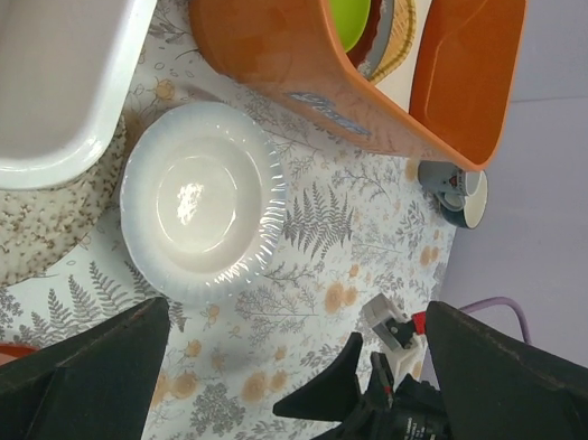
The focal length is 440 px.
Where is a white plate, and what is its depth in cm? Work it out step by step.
Location: (203, 190)
Edges: (202, 102), (202, 302)
Size in the image = 302 - 102 = 200 px
Actual size ≈ 17.7 cm
Distance from the camera = focal length * actual size / size in the image = 440 * 17.7 / 200 = 38.9 cm
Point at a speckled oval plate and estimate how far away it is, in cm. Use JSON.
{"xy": [9, 234], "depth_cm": 30.6}
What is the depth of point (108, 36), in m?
0.185
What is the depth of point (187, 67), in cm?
39.4
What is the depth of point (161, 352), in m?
0.146
